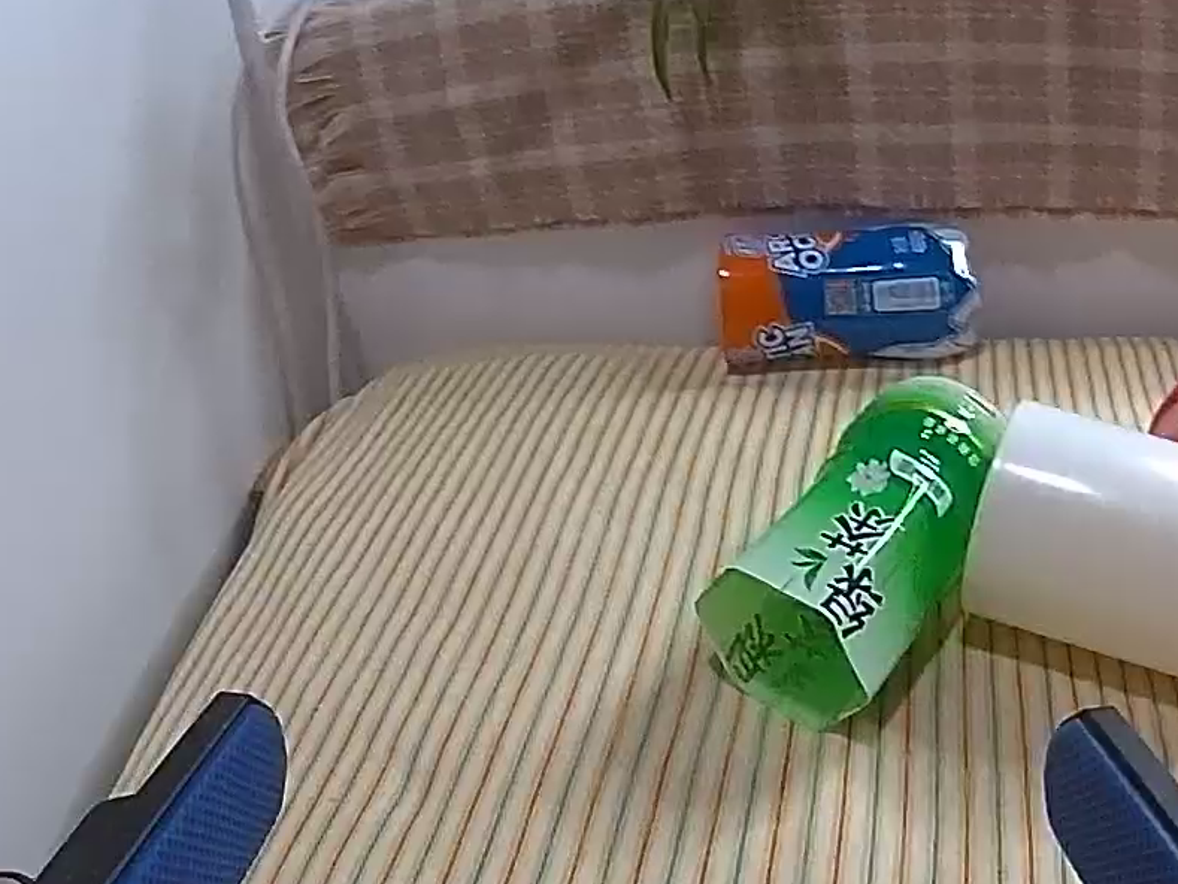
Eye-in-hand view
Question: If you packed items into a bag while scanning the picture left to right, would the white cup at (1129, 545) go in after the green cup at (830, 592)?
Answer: yes

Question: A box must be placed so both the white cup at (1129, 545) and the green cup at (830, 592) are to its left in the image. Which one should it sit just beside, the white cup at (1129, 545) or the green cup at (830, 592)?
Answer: the white cup

